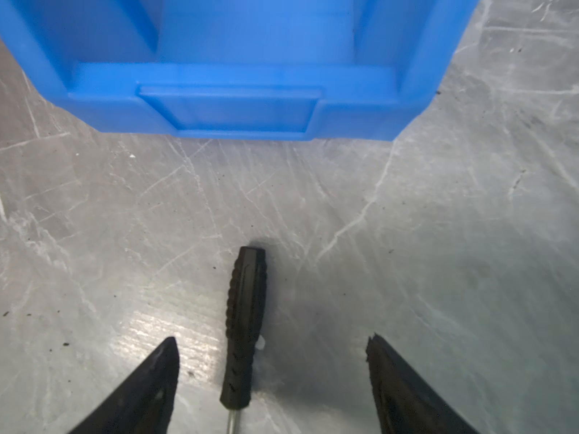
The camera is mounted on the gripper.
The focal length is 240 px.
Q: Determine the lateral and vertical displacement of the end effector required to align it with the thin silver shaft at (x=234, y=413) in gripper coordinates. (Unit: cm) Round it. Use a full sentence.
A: The alignment correction needed for the thin silver shaft at (x=234, y=413) in the gripper frame is 2 centimetres left and 6 centimetres down.
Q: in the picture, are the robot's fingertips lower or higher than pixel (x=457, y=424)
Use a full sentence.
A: The robot's fingertips are higher in the picture.
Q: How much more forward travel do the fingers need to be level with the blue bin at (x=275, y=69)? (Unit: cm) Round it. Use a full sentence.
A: To be level with the blue bin at (x=275, y=69), the gripper must still advance 5 centimetres.
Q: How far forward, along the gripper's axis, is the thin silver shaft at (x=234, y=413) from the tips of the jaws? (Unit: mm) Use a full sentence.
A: Measured along the approach axis, the fingertips are short of the thin silver shaft at (x=234, y=413) by 9 millimetres.
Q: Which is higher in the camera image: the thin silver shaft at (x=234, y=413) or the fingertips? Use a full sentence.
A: The fingertips are higher in the camera image.
